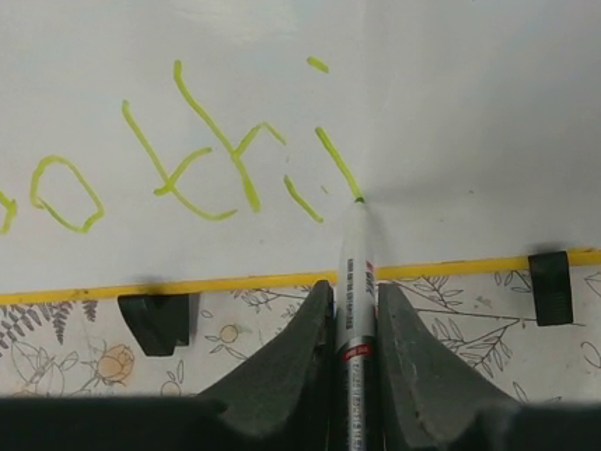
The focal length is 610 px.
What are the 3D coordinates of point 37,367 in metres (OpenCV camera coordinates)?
(-0.124, 0.067, 0.300)

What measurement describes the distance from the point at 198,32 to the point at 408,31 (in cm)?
6.1

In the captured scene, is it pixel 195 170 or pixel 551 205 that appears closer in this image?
pixel 551 205

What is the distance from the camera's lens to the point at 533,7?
0.503 feet

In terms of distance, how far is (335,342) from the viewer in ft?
0.391

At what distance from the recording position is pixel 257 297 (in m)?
0.270

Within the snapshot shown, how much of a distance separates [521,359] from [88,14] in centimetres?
19.0

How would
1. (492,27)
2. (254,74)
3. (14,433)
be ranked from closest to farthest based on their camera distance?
1. (14,433)
2. (492,27)
3. (254,74)

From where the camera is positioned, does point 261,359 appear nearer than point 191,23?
Yes

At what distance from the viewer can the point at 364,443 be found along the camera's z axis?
95mm

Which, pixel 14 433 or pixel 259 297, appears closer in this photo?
pixel 14 433

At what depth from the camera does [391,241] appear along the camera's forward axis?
0.214 metres

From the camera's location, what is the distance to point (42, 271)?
0.859 ft

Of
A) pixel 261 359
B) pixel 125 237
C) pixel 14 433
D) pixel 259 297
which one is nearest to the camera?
pixel 14 433

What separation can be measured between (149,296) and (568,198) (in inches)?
6.46

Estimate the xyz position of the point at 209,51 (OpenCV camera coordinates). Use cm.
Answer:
(-2.6, -5.1, 18.1)

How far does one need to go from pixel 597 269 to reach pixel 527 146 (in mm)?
75

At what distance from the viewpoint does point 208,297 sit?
10.93 inches

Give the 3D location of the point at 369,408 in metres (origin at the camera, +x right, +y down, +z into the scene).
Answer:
(0.012, 0.031, 0.100)

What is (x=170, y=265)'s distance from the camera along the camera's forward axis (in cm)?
24.5

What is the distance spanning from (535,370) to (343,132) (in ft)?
0.387

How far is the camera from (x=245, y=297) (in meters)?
0.272

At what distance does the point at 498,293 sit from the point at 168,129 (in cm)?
13.8
